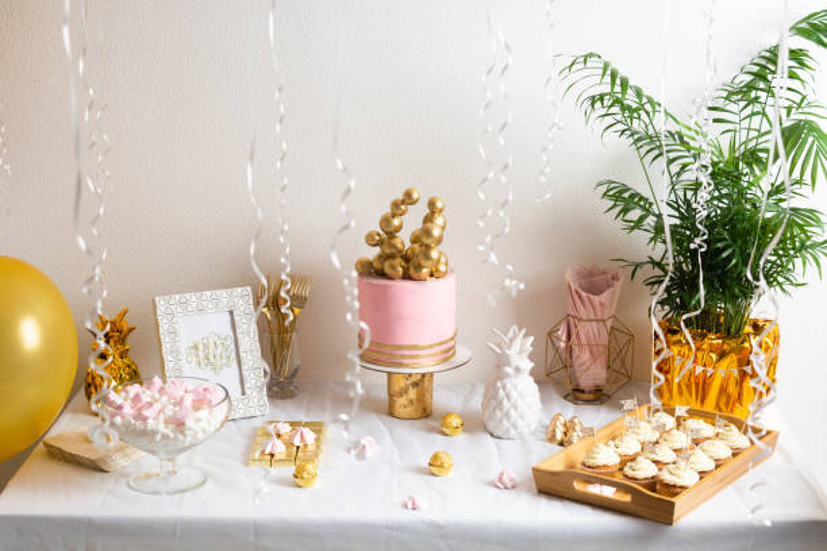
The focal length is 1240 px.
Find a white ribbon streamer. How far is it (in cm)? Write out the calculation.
Pixel: (491, 166)
Edges: (488, 12), (496, 301)
Span in pixels = sqrt((496 - 488)**2 + (301 - 12)**2) = 289 px
Actual span ~ 53.7 cm
Depth = focal length * actual span / span in pixels = 1240 * 53.7 / 289 = 230.4 cm
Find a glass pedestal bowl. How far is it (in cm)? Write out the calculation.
Pixel: (166, 426)
Edges: (156, 493), (176, 377)
Span in pixels = sqrt((176 - 156)**2 + (493 - 377)**2) = 118 px
Actual span ~ 18.6 cm
Depth = focal length * actual span / span in pixels = 1240 * 18.6 / 118 = 195.5 cm
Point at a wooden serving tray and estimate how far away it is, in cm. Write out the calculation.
Pixel: (630, 492)
Edges: (535, 484), (773, 449)
Span in pixels = sqrt((773 - 535)**2 + (484 - 449)**2) = 241 px
Actual span ~ 37.3 cm
Depth = focal length * actual span / span in pixels = 1240 * 37.3 / 241 = 191.9 cm
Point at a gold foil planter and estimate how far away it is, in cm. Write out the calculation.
Pixel: (714, 368)
Edges: (661, 373), (777, 358)
Span in pixels = sqrt((777 - 661)**2 + (373 - 358)**2) = 117 px
Actual span ~ 20.6 cm
Depth = focal length * actual span / span in pixels = 1240 * 20.6 / 117 = 218.3 cm
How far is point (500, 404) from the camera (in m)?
2.148
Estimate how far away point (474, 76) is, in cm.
231.2
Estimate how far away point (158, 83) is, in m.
2.302
